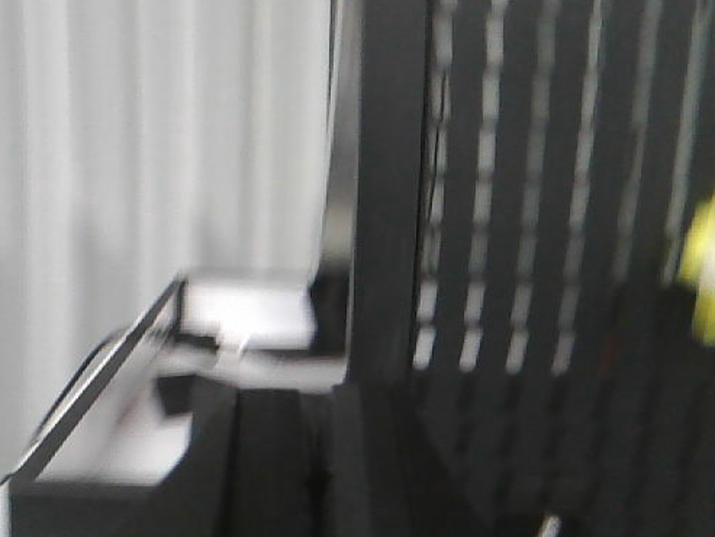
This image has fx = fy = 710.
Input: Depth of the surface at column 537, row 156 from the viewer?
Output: The depth is 9.4 in.
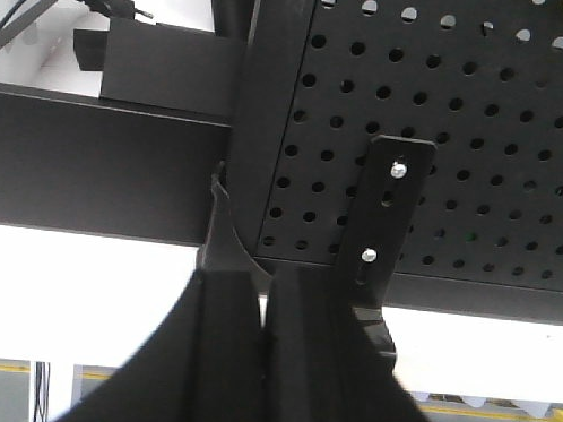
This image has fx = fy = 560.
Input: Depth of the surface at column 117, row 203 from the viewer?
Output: The depth is 11.1 in.
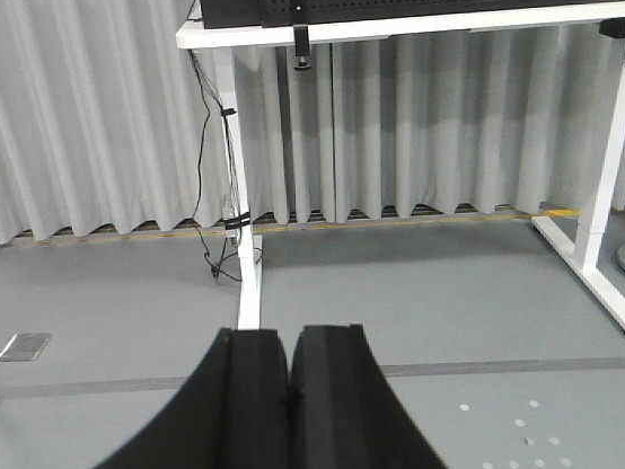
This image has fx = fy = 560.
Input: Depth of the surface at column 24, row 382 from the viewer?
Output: The depth is 56.8 in.
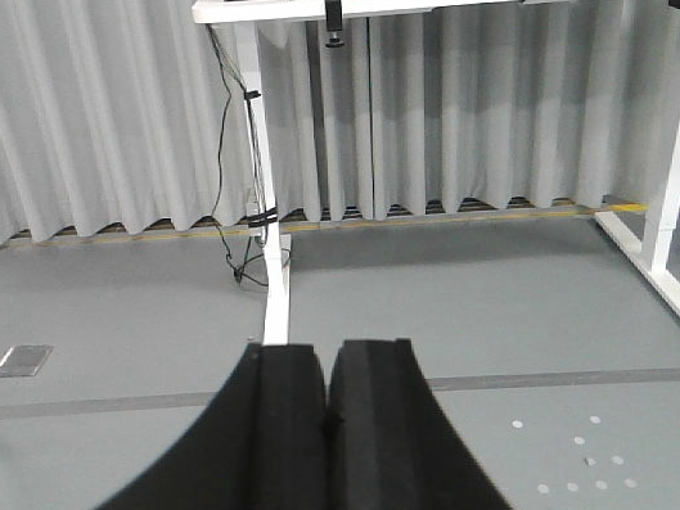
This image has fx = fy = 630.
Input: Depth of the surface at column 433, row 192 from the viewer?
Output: The depth is 84.4 in.
